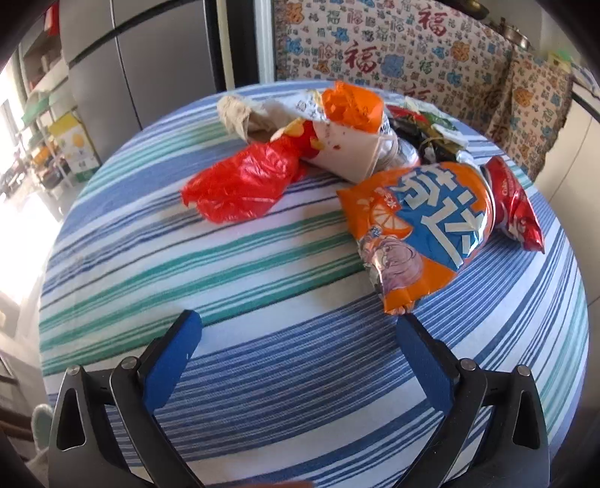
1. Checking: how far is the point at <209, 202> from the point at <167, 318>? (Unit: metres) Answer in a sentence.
Measured in 3D, the distance from the point at <209, 202> to the point at <167, 318> is 0.077 metres.
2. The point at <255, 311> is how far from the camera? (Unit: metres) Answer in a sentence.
Looking through the camera, the point at <255, 311> is about 0.123 metres away.
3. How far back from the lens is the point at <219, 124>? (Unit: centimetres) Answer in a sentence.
In camera coordinates, the point at <219, 124> has a depth of 24.0 centimetres.
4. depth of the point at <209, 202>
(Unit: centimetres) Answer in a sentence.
In this image, the depth of the point at <209, 202> is roughly 13.8 centimetres.
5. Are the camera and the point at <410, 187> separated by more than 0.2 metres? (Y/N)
N
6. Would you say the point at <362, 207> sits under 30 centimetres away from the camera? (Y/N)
Y
